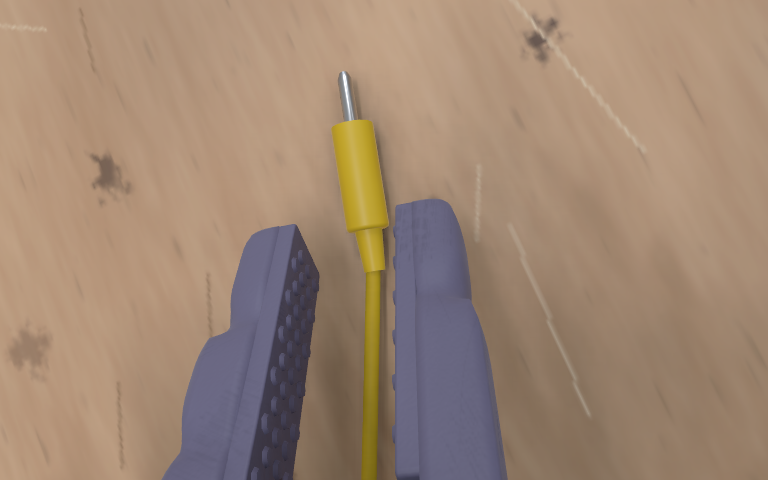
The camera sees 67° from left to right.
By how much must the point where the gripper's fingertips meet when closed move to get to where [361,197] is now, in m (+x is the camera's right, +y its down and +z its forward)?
(-0.009, -0.009, 0.018)

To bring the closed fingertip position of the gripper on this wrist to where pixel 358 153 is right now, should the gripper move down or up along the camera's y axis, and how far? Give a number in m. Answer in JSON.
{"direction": "up", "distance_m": 0.019}

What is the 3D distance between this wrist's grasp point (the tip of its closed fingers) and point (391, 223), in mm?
27

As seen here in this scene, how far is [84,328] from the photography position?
0.525 ft

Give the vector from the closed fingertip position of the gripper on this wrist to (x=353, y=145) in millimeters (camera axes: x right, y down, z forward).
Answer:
(-11, -21, 19)

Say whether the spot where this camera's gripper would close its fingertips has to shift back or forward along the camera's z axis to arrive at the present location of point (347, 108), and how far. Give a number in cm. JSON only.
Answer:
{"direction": "forward", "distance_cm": 2.3}

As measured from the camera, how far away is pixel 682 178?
13.4 cm

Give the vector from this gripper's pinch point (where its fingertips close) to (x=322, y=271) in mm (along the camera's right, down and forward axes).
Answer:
(-19, 9, 29)

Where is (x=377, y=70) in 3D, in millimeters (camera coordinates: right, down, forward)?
(-2, -43, 148)

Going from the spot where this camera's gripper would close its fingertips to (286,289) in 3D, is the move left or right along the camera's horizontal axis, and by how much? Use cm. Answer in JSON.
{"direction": "left", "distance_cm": 2.1}

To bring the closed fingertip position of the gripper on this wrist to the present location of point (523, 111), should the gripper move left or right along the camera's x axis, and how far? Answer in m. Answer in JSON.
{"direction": "right", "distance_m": 0.030}

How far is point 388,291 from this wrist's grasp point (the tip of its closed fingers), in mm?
30

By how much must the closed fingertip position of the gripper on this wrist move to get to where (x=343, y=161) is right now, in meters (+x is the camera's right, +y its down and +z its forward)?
(-0.013, -0.018, 0.019)

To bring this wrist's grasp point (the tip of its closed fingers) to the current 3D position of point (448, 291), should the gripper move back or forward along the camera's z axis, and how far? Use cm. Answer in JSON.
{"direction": "back", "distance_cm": 2.4}

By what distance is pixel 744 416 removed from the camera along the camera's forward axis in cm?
12.9

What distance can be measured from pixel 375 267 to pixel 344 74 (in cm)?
4.8

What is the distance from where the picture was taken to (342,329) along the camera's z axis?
0.482 feet

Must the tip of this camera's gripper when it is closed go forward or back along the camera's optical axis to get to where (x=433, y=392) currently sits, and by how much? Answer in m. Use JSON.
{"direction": "back", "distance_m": 0.039}
